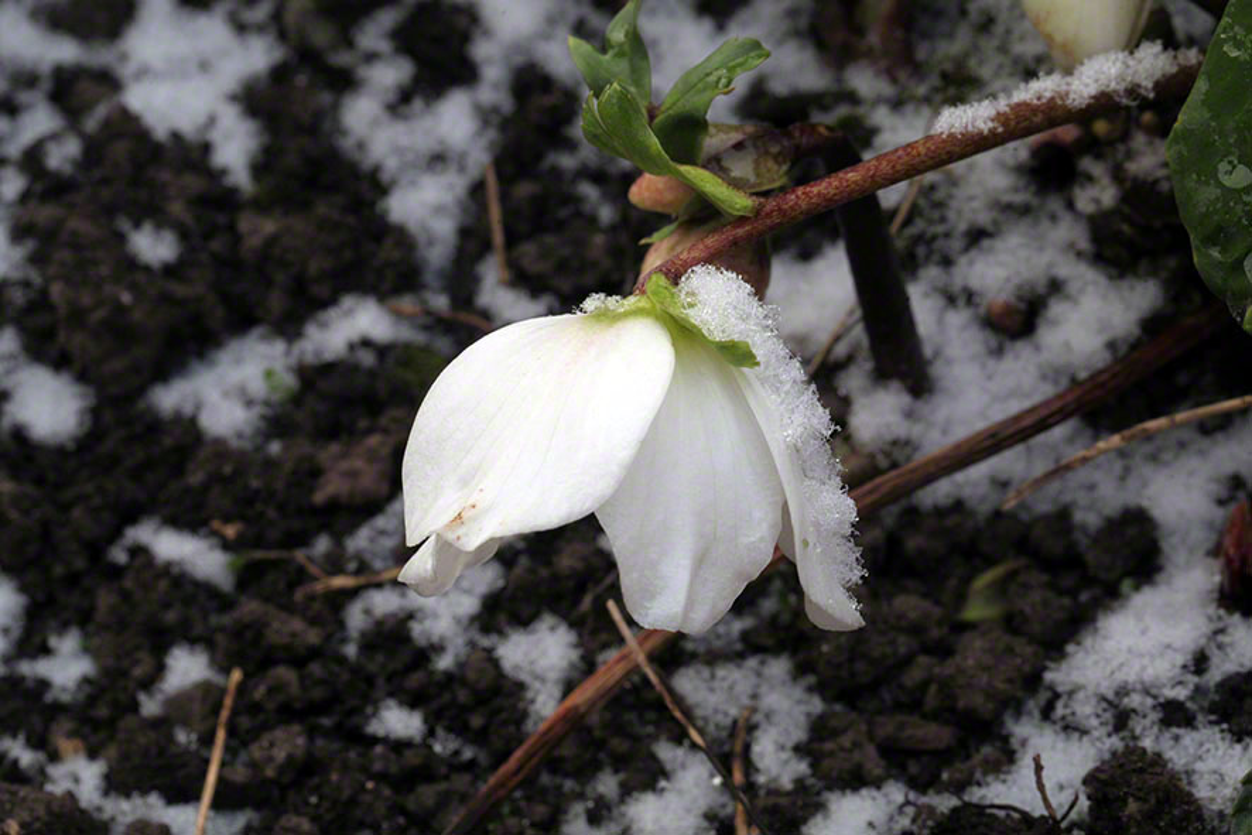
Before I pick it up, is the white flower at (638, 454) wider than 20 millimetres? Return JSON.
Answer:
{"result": true}
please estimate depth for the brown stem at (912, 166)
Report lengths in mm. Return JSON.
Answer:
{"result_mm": 250}
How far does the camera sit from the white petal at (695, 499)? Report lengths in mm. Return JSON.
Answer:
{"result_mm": 224}
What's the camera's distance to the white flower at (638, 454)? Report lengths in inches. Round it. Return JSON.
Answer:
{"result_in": 9}
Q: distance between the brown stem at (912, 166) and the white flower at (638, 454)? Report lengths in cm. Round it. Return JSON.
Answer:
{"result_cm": 6}
